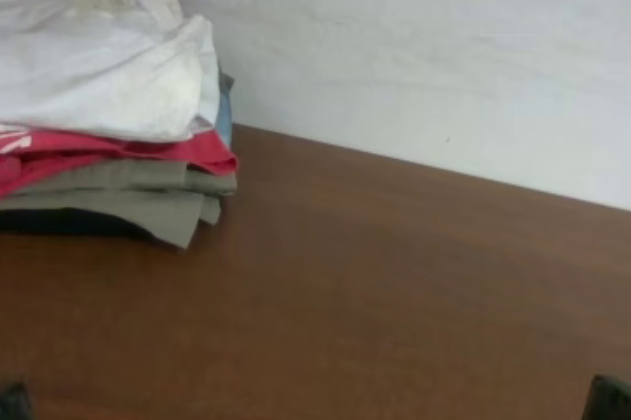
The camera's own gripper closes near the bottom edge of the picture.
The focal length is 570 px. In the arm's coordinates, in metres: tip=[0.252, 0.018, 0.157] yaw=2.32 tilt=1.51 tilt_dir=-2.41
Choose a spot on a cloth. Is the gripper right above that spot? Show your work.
Cloth: at (86, 60)
Going straight down, the gripper lands: below the picture
Gap right in the picture ≈ -0.147 m
Gap up in the picture ≈ 0.317 m
Picture right, in the arm's axes = (cos(yaw), sin(yaw)) = (cos(2.32), sin(2.32)) = (-0.681, 0.732)
Picture up, in the arm's axes = (-sin(yaw), cos(yaw)) = (-0.732, -0.681)
Move = gap right × picture right + gap up × picture up = -0.147 × (-0.681, 0.732) + 0.317 × (-0.732, -0.681) = (-0.132, -0.323) m
New position = tip + move = (0.252, 0.018) + (-0.132, -0.323) = (0.120, -0.305) m
Length of the move = √((-0.132)² + (-0.323)²) = 0.349 m
Lined up (within 0.02 m)? 0.349 ≥ 0.02, so no
